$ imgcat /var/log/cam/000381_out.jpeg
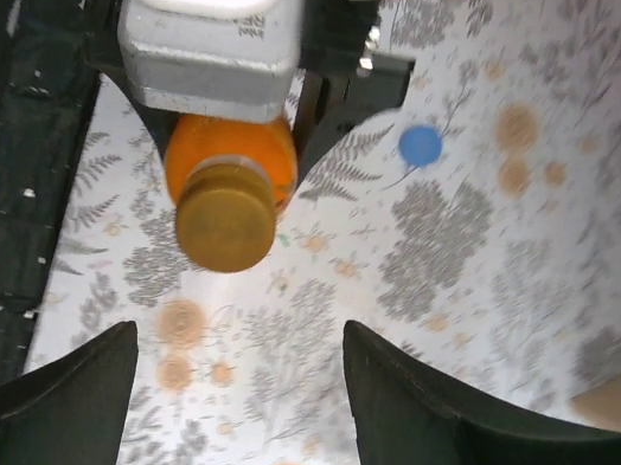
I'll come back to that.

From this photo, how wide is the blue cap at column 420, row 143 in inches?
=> The true width of the blue cap at column 420, row 143 is 1.4 inches.
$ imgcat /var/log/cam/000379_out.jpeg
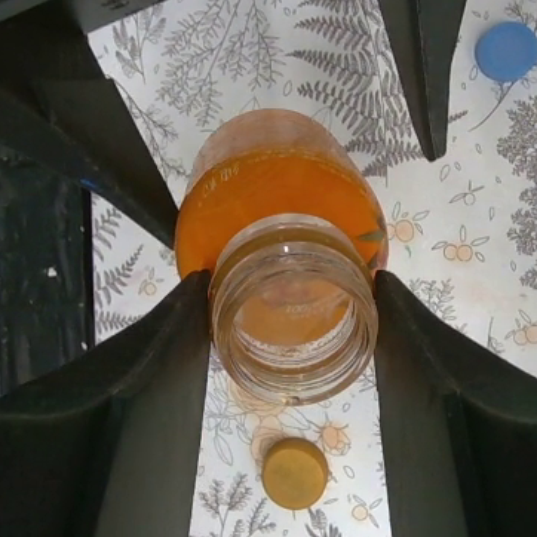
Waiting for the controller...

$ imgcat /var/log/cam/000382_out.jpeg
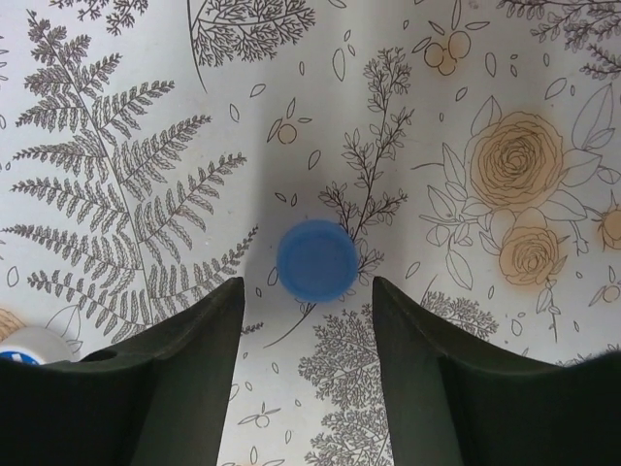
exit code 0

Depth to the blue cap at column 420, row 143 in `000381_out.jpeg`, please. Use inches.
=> The picture puts the blue cap at column 420, row 143 in `000381_out.jpeg` at a depth of 15.0 inches.
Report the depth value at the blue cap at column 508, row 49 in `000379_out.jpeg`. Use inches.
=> The distance between the lens and the blue cap at column 508, row 49 in `000379_out.jpeg` is 13.0 inches.
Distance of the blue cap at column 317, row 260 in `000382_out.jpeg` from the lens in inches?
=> The estimated depth of the blue cap at column 317, row 260 in `000382_out.jpeg` from the camera is 5.9 inches.
